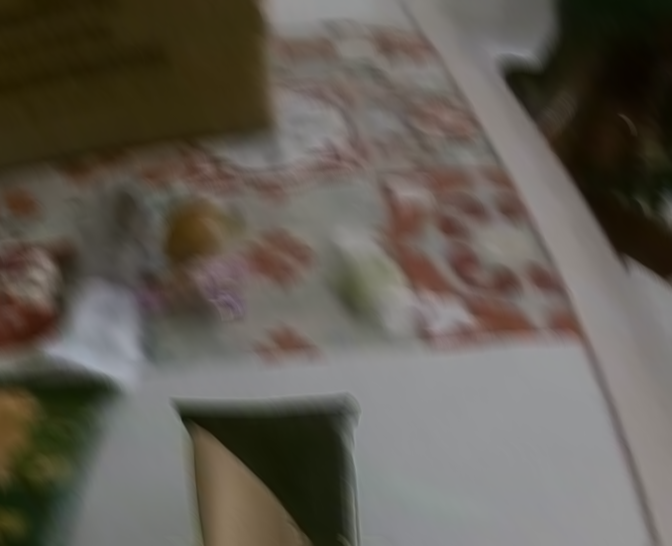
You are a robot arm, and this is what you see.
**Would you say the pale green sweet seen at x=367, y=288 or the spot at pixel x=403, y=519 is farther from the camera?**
The pale green sweet seen at x=367, y=288.

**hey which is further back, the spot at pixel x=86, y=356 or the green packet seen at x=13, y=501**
The spot at pixel x=86, y=356.

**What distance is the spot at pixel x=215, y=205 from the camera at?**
242 mm.

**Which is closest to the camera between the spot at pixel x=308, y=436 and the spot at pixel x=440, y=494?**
The spot at pixel x=308, y=436.

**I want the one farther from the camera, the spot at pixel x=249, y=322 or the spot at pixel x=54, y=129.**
The spot at pixel x=54, y=129.

